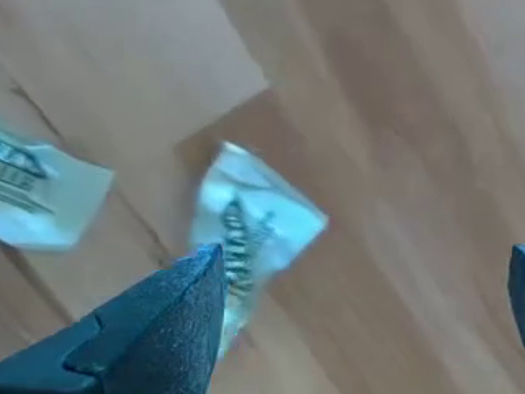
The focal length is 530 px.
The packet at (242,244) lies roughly 2.0 in from the fingertips.
